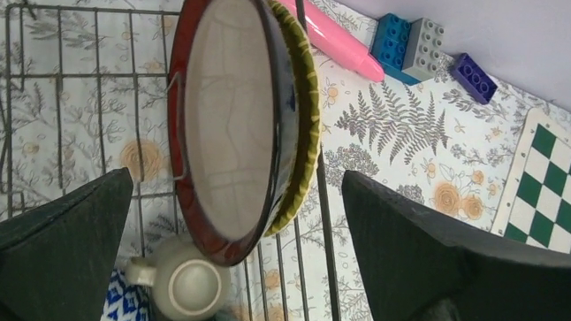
Q: If the robot picked up the dish rack at (25, 89), which horizontal direction would it need to carry it to reach the yellow-green woven-look plate at (295, 37)?
A: right
Q: The dish rack at (25, 89) stays where it is. Does the yellow-green woven-look plate at (295, 37) need to move up or down in the image to get there?
A: down
Q: Relative to where the yellow-green woven-look plate at (295, 37) is, is the dish rack at (25, 89) closer to the lens or farther from it?
A: farther
